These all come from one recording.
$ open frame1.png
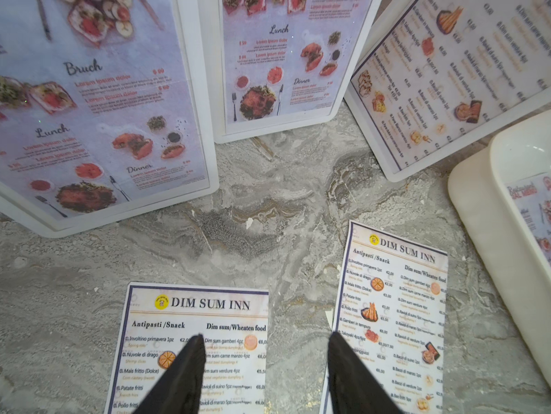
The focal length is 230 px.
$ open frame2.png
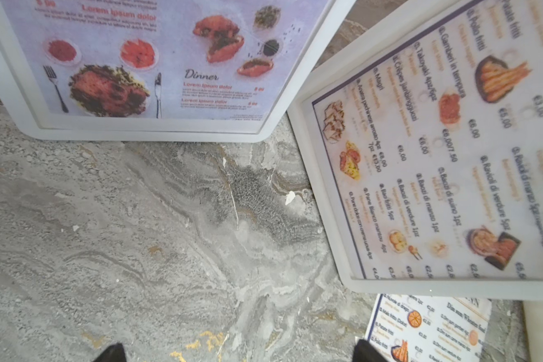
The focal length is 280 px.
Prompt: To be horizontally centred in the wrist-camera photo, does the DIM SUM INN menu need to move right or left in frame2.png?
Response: left

